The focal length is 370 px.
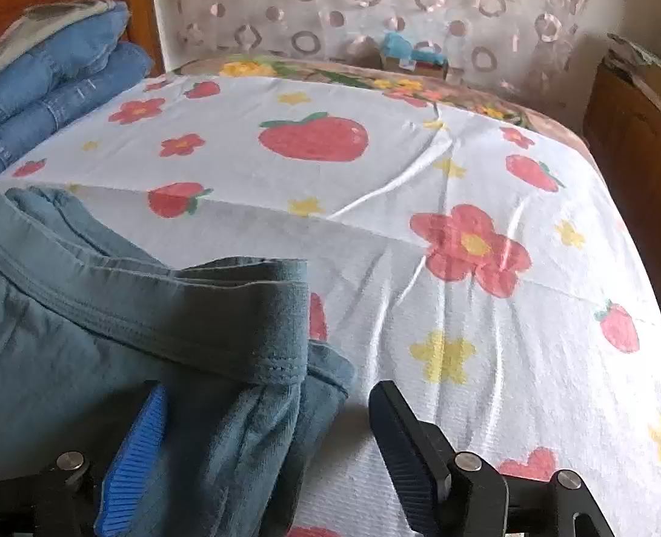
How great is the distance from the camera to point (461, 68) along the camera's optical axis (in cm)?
165.1

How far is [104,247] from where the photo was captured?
160 mm

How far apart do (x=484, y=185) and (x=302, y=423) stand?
0.198 metres

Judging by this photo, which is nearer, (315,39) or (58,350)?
(58,350)

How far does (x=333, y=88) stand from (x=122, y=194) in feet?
0.755

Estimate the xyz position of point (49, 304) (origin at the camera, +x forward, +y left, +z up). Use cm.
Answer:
(11.9, 11.2, -1.3)

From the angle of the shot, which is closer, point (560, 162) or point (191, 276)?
point (191, 276)

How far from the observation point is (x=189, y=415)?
98mm

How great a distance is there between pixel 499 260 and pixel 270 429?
145mm

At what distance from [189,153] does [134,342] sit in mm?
164

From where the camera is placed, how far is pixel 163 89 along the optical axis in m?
0.335

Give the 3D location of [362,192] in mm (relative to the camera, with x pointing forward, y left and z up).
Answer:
(212, -19, 43)

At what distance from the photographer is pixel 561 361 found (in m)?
0.142

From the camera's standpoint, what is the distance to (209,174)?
21.8 cm

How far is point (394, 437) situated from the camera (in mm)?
94

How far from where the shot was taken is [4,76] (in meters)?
0.197

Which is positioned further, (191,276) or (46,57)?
(46,57)
